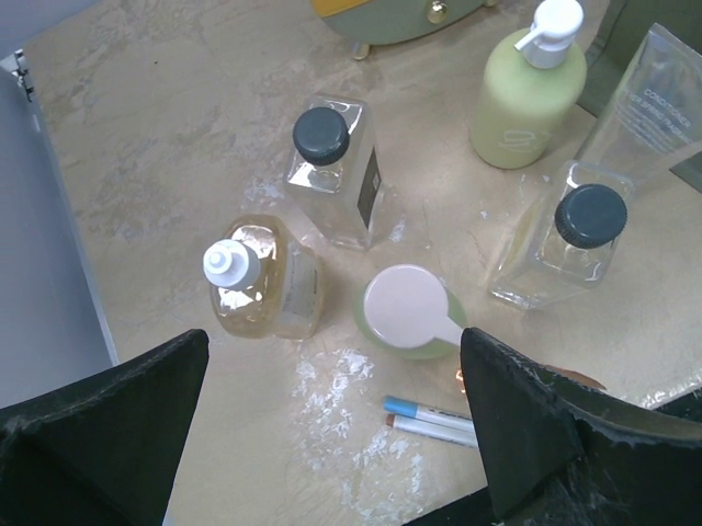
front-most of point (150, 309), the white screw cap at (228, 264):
The white screw cap at (228, 264)
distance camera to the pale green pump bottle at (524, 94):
0.319 m
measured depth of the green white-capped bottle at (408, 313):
0.238 m
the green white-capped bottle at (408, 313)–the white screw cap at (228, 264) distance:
0.108 m
